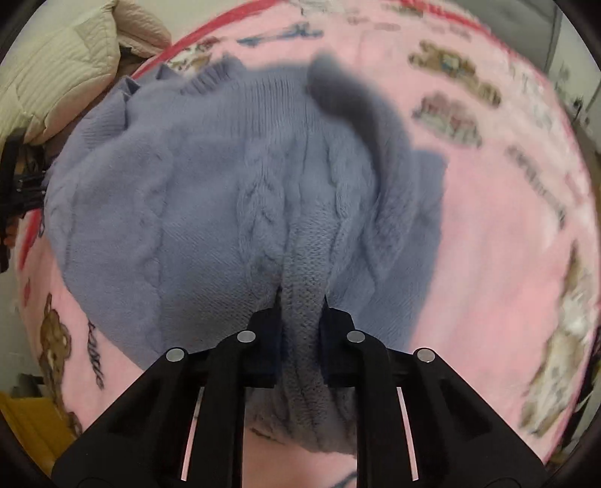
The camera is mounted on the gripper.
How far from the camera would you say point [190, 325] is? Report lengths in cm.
12.6 cm
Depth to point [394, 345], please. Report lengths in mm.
131 mm
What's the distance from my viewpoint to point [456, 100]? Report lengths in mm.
232 mm
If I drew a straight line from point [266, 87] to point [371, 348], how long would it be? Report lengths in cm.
19.9 cm
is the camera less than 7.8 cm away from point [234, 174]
no
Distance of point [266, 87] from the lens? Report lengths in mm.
166 mm
